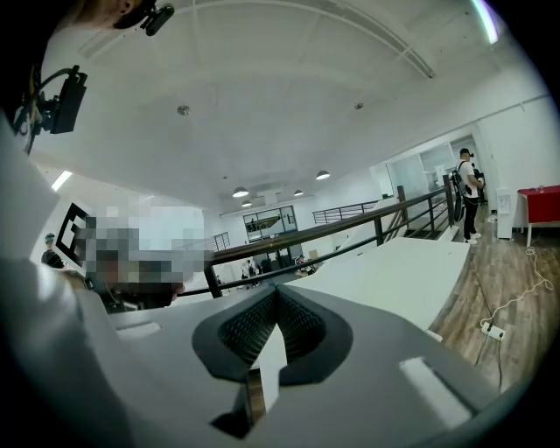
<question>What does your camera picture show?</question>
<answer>It shows a wide, fisheye view of a white-walled indoor space with a dark railing, a large white surface, a few people and a red-covered table, with my gripper in the foreground.</answer>
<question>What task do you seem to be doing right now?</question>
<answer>Unclear; nothing is visibly being handled.</answer>
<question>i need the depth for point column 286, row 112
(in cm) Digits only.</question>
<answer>264</answer>
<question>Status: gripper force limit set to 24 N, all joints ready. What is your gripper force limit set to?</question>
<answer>24 N</answer>
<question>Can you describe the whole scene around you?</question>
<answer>I'm in a bright indoor space with white walls, a white ceiling and a wood-look floor, with a dark railing running across the view. A person stands near a doorway on the right, close to a table with a red cover, and a white cord trails across the floor. On the left there are more people, and part of the view is pixelated.</answer>
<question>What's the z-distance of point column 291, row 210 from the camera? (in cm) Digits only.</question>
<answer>730</answer>
